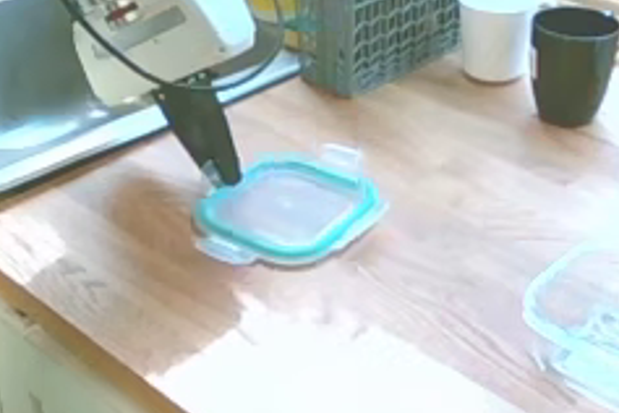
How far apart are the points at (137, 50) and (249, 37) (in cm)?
11.4
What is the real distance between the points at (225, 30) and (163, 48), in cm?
7.6
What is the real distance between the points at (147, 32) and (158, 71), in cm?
3.3
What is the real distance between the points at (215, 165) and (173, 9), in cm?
14.9
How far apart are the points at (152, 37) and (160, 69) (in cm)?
2.8
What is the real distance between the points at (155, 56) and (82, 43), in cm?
9.8
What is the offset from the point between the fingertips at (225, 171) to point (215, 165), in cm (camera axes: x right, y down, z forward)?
-0.9, -0.5, 0.0
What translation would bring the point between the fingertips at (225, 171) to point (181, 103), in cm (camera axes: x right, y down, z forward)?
-3.6, -5.8, -1.4
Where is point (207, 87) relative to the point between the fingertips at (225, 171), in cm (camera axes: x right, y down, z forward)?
-1.1, -7.0, -3.2
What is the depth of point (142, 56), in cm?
84.8
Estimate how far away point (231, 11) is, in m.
0.78
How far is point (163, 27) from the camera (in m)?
0.81
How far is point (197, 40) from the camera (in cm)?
79.3
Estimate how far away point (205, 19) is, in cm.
77.0
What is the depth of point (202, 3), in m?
0.77
